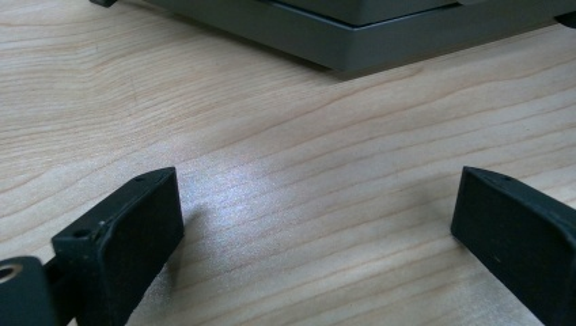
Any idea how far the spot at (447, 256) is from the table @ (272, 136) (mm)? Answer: Approximately 93 mm.
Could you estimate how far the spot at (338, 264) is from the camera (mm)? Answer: Approximately 119 mm.
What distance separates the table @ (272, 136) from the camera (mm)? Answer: Approximately 147 mm.
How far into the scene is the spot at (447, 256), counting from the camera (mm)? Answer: Approximately 119 mm.
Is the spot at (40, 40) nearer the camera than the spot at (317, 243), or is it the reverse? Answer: The spot at (317, 243).
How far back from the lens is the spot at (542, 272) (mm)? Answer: Approximately 70 mm.
